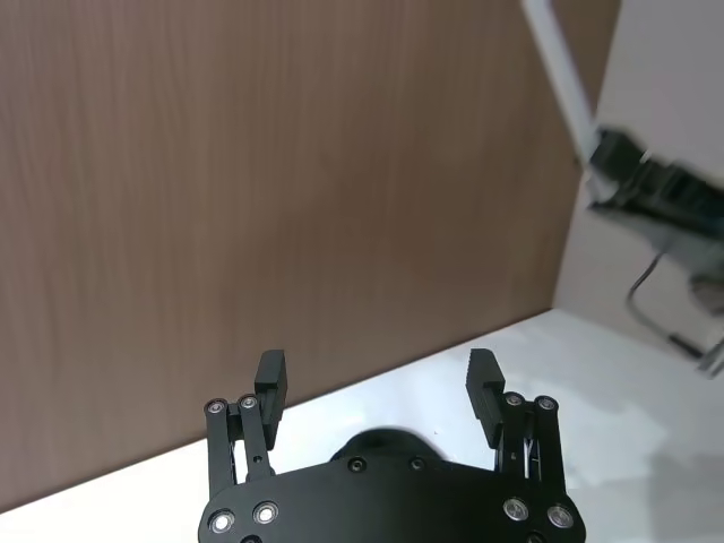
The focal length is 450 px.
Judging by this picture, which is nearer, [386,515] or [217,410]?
[386,515]

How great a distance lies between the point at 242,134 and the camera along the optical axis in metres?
0.367

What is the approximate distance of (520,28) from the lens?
1.783 ft

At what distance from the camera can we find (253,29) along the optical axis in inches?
13.69

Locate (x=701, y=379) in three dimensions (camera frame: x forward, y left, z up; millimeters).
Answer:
(640, -495, -153)

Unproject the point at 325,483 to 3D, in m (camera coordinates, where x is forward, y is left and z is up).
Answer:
(0.129, 0.010, -0.061)

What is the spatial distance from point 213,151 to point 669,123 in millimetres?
649

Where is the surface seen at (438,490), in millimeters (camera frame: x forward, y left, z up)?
(127, -22, -62)

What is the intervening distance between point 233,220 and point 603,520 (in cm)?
41.6

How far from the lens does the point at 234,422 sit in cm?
15.6

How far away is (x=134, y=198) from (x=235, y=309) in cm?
13.4

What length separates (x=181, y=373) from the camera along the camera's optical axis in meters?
0.400

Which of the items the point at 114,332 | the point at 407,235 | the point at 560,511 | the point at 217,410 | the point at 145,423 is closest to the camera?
the point at 560,511

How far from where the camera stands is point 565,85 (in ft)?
0.606

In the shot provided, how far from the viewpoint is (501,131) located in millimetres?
581

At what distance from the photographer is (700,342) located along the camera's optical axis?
67.0 centimetres

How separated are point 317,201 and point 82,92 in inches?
8.21

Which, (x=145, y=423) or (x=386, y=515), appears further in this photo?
(x=145, y=423)

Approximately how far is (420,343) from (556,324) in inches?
12.33

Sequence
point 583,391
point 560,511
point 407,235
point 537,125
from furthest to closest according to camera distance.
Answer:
point 537,125 > point 583,391 > point 407,235 > point 560,511

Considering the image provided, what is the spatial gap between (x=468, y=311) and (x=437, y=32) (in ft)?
1.252

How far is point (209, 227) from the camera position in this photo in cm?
37.4
